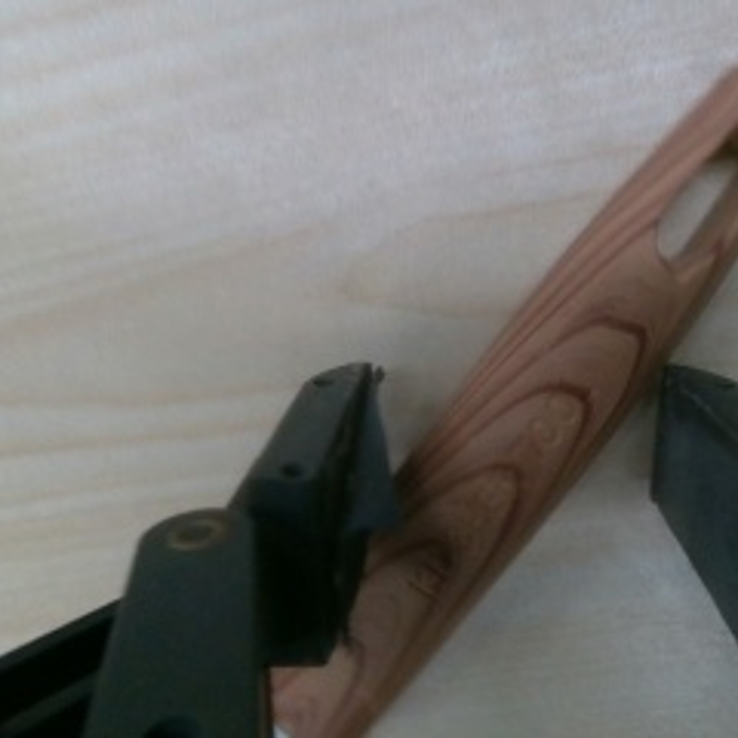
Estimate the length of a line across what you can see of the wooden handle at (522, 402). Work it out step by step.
Real size ≈ 2.2 cm
Endpoints: (477, 367), (590, 457)
Size in pixels = √((590 − 477)² + (457 − 367)²) = 144 px
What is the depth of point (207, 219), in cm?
11.5
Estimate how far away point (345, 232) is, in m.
0.11
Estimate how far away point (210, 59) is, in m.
0.11
